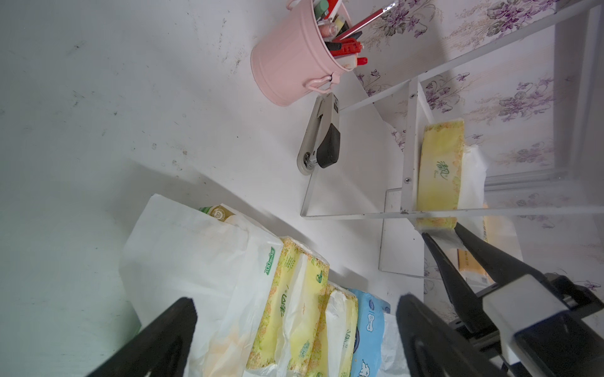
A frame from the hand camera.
Q1. With x counting up from the image's left edge, would assigning the stapler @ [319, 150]'s x to the soft yellow plastic tissue pack @ [439, 181] by mistake give an x that is too small or too large?
A1. too small

Q2. When the soft yellow plastic tissue pack @ [439, 181] is spotted before the stapler during a straight side-to-side glance across the photo, toward which side, right or left, is the glance moving?
A2. left

Q3. If you convert top-origin pixel y to y-up coordinates using y' = height - y, which has the smaller y', the blue pack @ [374, 307] or the stapler?
A3. the blue pack

